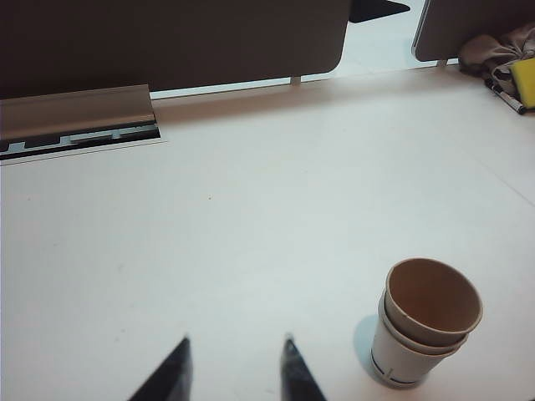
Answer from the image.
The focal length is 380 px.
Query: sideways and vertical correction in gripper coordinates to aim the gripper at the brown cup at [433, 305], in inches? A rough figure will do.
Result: You'd move 6 in to the right and 7 in down.
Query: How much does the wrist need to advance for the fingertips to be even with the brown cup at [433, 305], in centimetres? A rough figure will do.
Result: About 20 cm.
